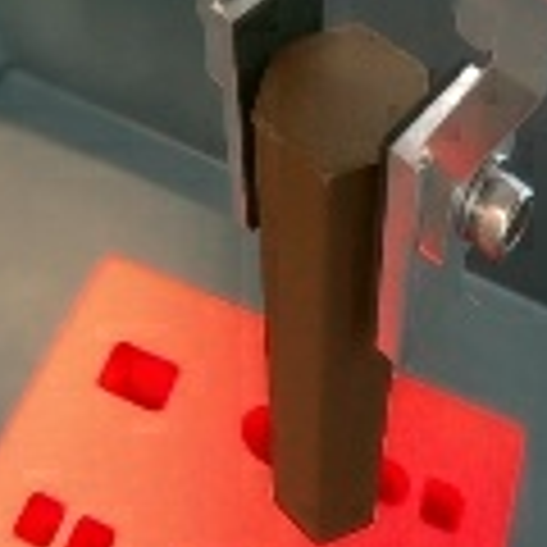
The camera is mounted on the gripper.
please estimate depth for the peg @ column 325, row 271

13.1 centimetres

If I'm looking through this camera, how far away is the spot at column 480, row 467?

32.3 centimetres

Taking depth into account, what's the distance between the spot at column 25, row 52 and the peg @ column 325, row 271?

46.7 centimetres

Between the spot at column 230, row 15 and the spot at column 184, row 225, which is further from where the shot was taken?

The spot at column 184, row 225

